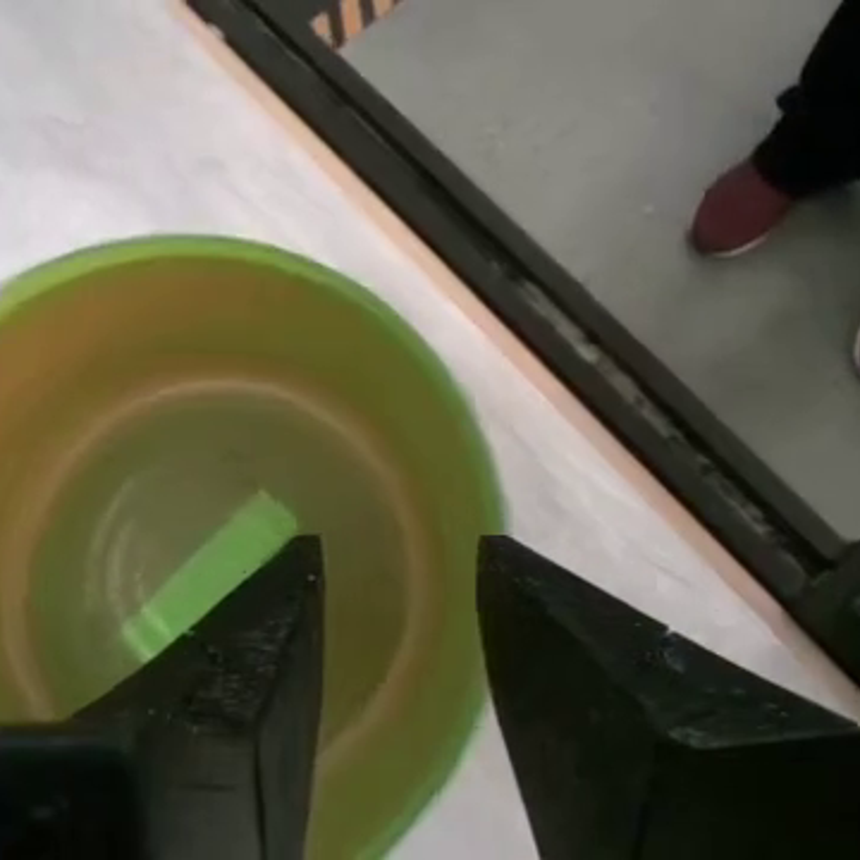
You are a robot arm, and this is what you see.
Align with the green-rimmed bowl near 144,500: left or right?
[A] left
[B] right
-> [A]
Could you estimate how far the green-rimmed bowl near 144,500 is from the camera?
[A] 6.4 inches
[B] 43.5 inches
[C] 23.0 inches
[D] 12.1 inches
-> [A]
